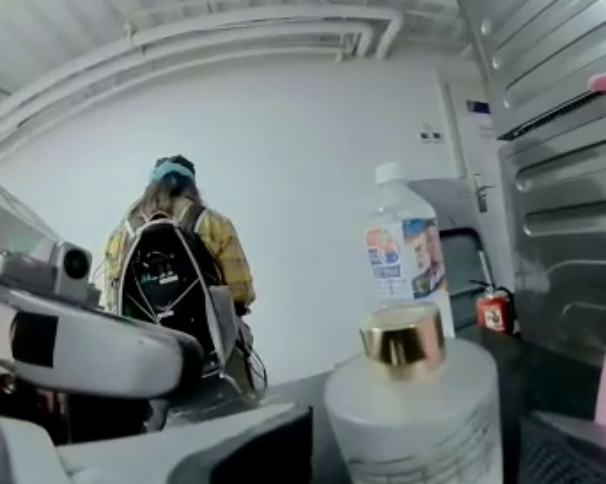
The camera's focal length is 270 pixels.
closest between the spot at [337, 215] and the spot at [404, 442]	The spot at [404, 442]
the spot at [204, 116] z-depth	7 feet
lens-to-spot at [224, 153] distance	7 feet
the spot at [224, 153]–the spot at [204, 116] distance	1 foot
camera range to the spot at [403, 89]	7 feet
